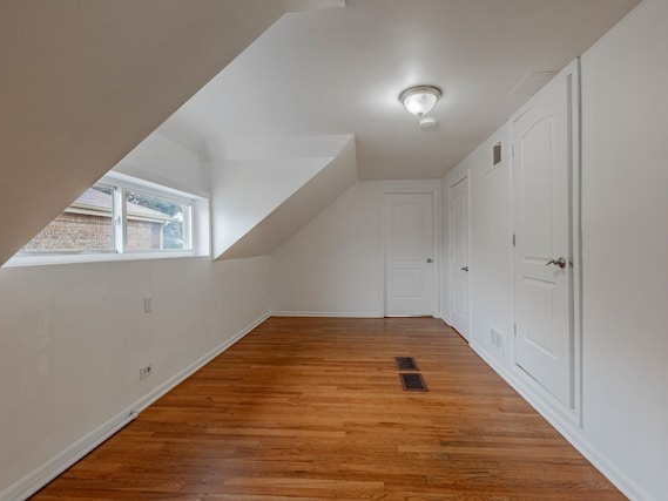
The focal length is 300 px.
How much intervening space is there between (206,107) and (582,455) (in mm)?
3119

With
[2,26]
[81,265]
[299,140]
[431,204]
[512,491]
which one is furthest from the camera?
[431,204]

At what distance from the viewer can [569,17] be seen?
4.21 ft

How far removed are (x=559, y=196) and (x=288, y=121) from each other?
6.45 feet

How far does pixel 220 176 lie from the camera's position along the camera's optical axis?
9.68ft

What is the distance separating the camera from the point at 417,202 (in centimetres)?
451

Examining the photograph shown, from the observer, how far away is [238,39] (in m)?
1.22

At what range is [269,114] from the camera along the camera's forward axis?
2.27m

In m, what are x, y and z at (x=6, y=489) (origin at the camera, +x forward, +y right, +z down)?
(1.32, -1.37, 1.01)

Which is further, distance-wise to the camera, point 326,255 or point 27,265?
point 326,255

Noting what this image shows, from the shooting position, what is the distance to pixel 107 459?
1.63 m

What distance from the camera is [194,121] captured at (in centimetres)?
236

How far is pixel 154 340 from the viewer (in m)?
2.22

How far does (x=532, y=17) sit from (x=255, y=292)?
3.93m

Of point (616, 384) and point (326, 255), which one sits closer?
point (616, 384)

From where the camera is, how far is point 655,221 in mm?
1151

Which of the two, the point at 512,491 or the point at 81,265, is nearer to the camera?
the point at 512,491

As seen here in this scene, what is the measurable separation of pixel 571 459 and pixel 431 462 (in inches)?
29.0

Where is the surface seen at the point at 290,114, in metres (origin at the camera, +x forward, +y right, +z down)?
(2.27, -0.32, -1.03)

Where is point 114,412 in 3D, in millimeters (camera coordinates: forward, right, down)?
(1864, -1319, 978)

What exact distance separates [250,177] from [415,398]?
2.38 m

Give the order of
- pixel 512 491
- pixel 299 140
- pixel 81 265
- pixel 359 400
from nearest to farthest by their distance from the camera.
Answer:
pixel 512 491 < pixel 81 265 < pixel 359 400 < pixel 299 140

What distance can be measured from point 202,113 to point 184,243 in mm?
1204
